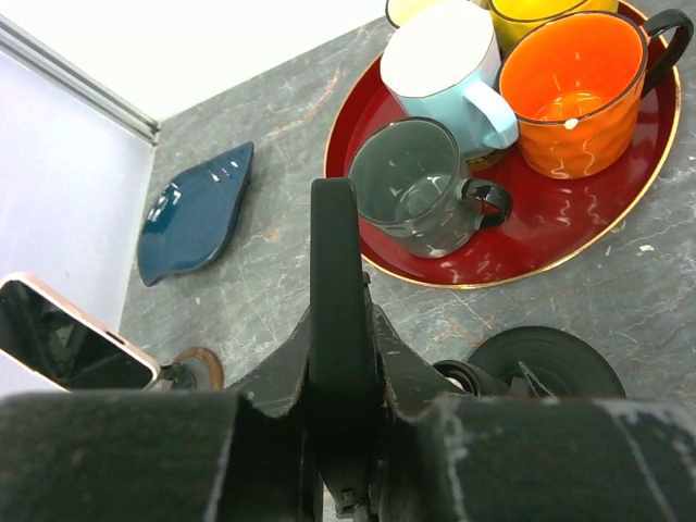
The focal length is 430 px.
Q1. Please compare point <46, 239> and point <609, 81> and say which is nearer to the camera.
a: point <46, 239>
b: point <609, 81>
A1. b

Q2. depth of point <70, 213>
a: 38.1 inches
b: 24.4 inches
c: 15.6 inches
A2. b

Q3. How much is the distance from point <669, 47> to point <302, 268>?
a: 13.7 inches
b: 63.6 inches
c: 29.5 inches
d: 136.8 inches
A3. a

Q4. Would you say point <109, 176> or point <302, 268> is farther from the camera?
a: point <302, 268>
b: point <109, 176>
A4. b

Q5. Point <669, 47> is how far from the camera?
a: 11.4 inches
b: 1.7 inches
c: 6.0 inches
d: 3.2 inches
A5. a

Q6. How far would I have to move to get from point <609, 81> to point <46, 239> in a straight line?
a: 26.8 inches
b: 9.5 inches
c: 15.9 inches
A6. a

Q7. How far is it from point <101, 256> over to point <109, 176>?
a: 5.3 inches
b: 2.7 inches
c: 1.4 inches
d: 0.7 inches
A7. a

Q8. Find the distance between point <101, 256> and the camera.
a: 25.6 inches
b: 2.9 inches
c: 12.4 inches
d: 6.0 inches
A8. a

